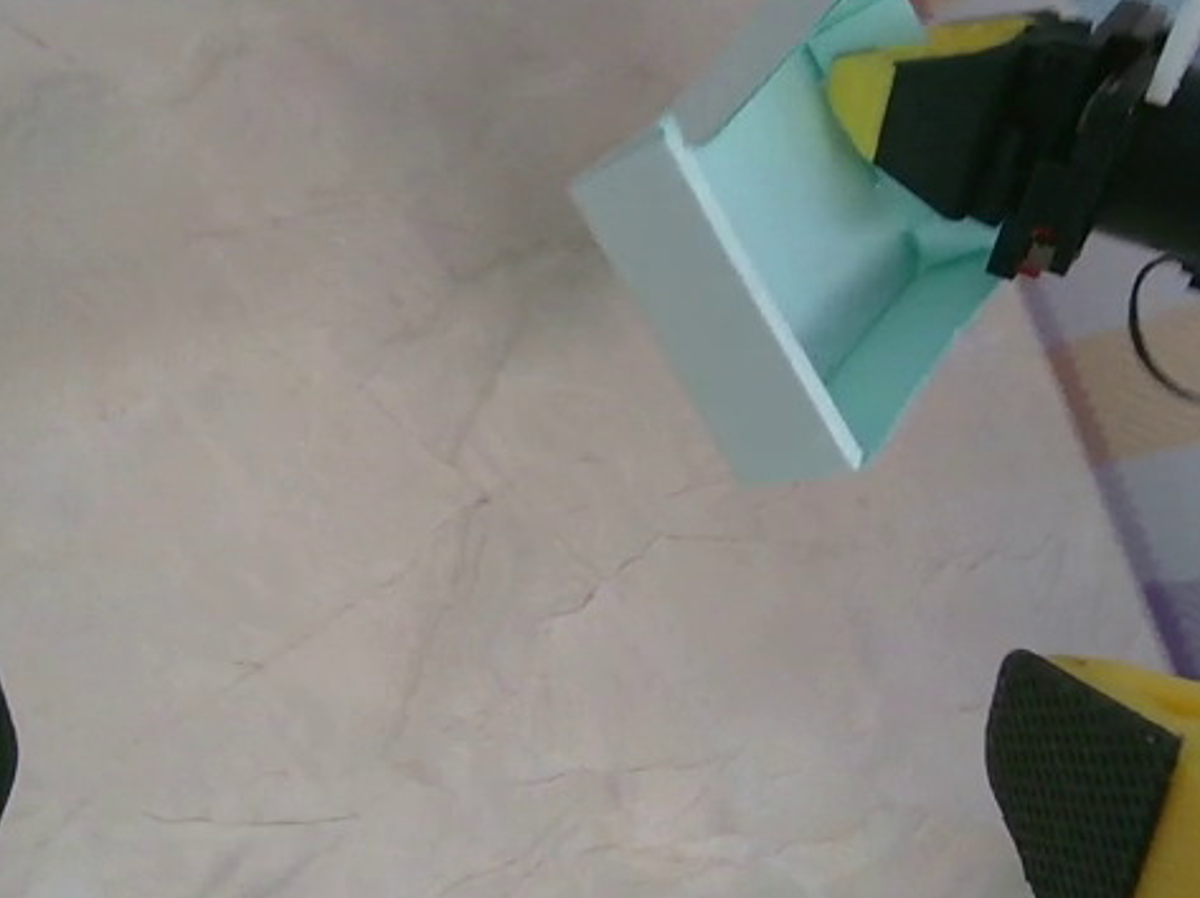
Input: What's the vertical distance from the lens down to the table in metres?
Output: 0.271 meters.
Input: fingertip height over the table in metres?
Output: 0.192 meters.
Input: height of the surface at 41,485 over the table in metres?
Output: 0.000 meters.
